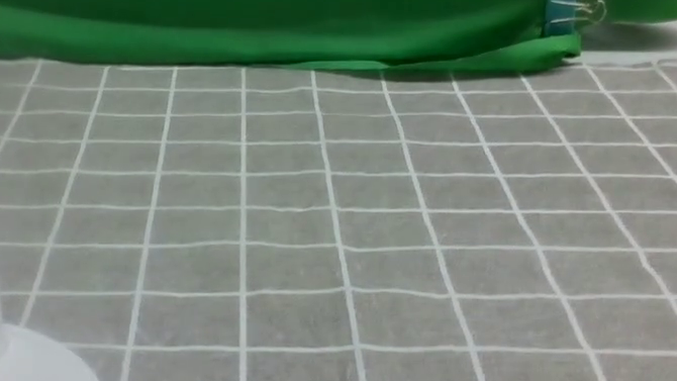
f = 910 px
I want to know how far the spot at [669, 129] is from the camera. 23.8 inches
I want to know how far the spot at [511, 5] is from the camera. 26.3 inches
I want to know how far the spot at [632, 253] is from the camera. 18.6 inches
